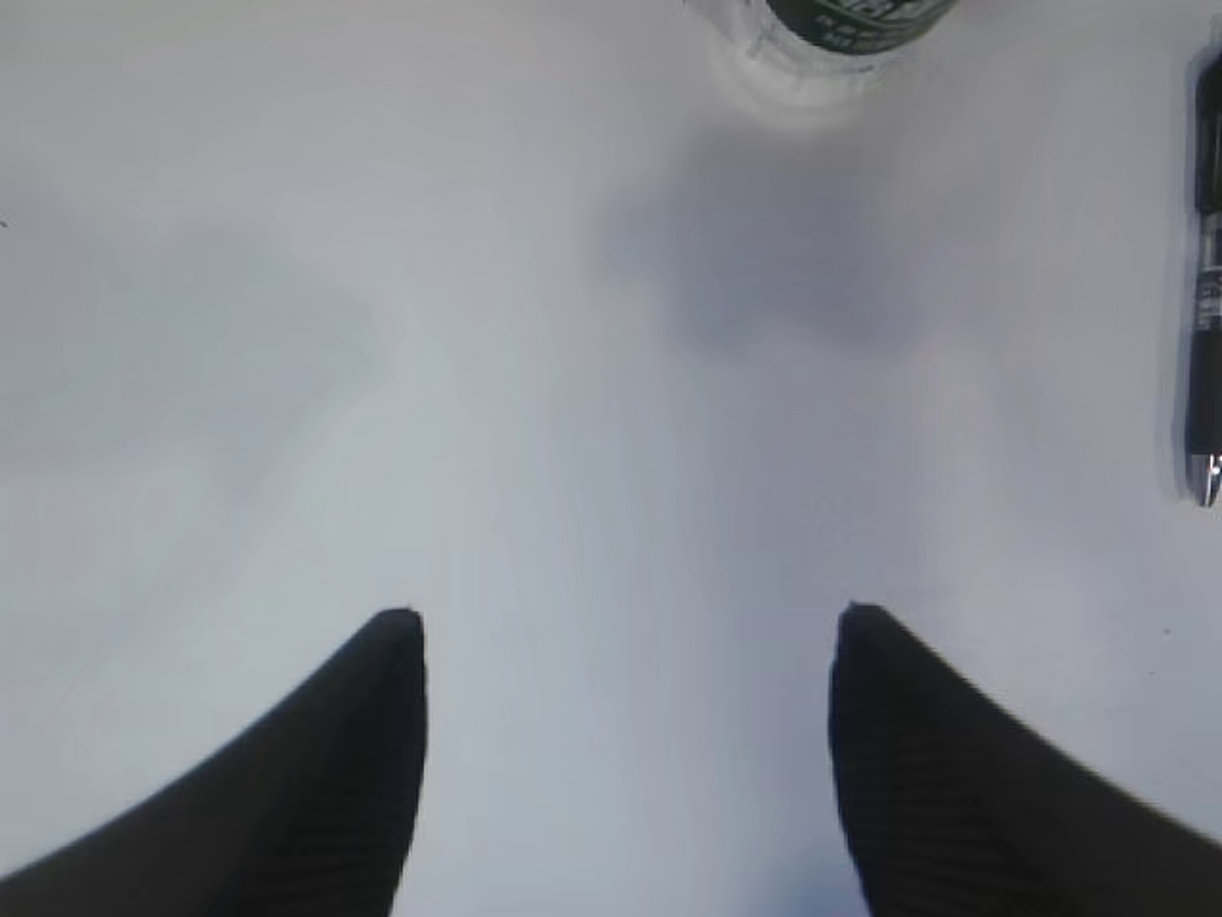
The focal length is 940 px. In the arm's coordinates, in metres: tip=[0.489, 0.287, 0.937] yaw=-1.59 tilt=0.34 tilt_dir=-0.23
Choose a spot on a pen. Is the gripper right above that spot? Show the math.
Pen: at (1203, 430)
Going straight down, the gripper lands at: (581, 521)
Gap right in the picture ~ 0.181 m
Gap up in the picture ~ 0.028 m
Picture right, in the arm's axes = (cos(yaw), sin(yaw)) = (cos(-1.59), sin(-1.59)) = (-0.019, -1.000)
Picture up, in the arm's axes = (-sin(yaw), cos(yaw)) = (1.000, -0.019)
Move = gap right * picture right + gap up * picture up = 0.181 * (-0.019, -1.000) + 0.028 * (1.000, -0.019) = (0.025, -0.182) m
Goal = tip + move = (0.489, 0.287) + (0.025, -0.182) = (0.514, 0.105) m
Distance to move = sqrt(0.025**2 + (-0.182)**2) = 0.184 m
Lined up (within 0.02 m)? 0.184 >= 0.02, so no
